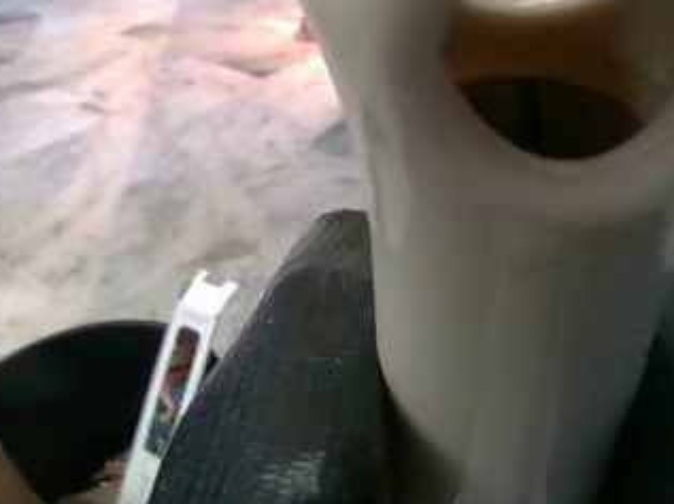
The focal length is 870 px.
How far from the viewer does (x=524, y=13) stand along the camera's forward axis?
0.199 feet

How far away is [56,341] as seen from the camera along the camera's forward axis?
3.043ft

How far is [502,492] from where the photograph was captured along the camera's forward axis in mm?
69

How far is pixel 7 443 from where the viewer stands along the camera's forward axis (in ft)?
3.021

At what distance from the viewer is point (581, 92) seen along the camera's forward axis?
0.198 ft

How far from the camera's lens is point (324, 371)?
6.6 centimetres

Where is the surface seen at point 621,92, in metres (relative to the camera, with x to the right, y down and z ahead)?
(0.020, -0.011, 0.060)

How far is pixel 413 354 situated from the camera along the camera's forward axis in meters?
0.061

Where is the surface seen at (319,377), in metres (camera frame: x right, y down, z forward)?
(-0.001, 0.009, 0.066)

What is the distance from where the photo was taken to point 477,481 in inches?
2.68

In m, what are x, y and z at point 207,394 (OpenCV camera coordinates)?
(-0.011, 0.012, 0.077)

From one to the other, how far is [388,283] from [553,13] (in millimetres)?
23

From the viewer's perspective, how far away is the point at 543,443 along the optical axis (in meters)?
0.064
